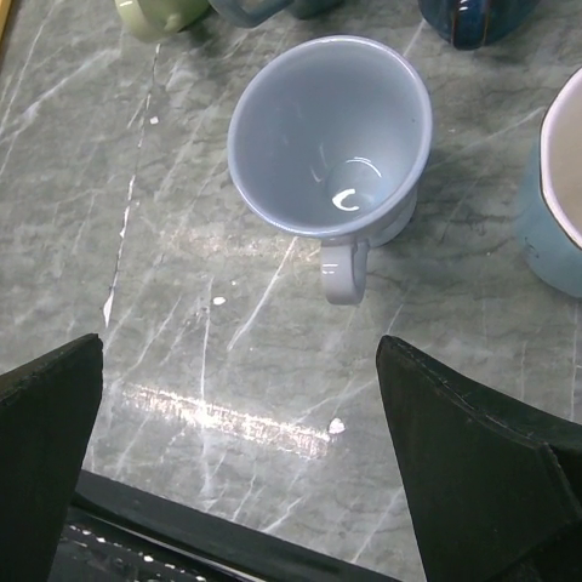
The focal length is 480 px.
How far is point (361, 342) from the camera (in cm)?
27.6
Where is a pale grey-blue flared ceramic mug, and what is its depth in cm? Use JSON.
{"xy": [332, 127], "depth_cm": 24.2}
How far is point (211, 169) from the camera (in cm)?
32.3
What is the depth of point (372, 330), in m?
0.27
